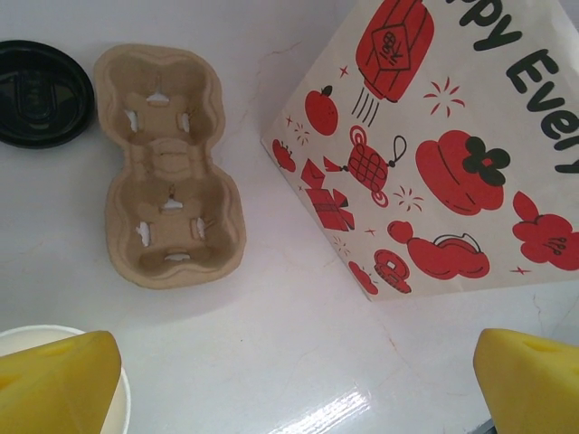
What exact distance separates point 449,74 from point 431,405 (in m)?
0.336

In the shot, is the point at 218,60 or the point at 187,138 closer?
the point at 187,138

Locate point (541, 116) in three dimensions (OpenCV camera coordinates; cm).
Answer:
(11.4, -4.6, 16.0)

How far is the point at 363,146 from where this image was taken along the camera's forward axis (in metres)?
0.258

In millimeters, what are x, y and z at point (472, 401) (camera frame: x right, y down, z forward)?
(202, 206, 390)

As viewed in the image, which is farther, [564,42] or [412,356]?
[412,356]

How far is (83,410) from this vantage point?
8.0cm

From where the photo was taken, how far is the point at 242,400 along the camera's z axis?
30.2cm

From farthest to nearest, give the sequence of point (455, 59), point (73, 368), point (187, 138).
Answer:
point (187, 138), point (455, 59), point (73, 368)

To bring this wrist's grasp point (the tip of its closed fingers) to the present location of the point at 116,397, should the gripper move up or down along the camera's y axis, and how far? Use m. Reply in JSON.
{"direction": "down", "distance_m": 0.059}

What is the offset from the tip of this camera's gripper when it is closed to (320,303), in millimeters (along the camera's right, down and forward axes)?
(29, 52, 261)

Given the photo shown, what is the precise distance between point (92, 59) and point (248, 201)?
0.653 ft

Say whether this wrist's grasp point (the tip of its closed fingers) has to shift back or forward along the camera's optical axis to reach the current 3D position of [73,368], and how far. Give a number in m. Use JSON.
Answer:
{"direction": "back", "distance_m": 0.017}

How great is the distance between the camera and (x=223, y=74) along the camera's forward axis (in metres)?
0.384

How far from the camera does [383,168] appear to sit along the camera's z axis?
0.254 metres

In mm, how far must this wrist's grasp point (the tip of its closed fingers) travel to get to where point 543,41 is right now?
158

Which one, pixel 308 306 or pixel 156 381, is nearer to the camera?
pixel 156 381

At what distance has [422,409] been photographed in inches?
14.33

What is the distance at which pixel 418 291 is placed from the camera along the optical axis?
307 mm

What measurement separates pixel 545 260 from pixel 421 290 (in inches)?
4.40

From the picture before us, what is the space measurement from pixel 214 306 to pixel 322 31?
0.368 meters

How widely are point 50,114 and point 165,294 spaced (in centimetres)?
18.2

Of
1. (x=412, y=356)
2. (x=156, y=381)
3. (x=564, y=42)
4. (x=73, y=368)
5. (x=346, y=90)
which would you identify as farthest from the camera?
(x=412, y=356)

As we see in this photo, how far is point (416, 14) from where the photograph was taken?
0.185 m

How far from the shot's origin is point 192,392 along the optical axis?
0.950ft

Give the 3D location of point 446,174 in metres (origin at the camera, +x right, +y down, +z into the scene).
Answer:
(0.096, -0.025, 0.217)

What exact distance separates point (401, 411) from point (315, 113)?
302mm
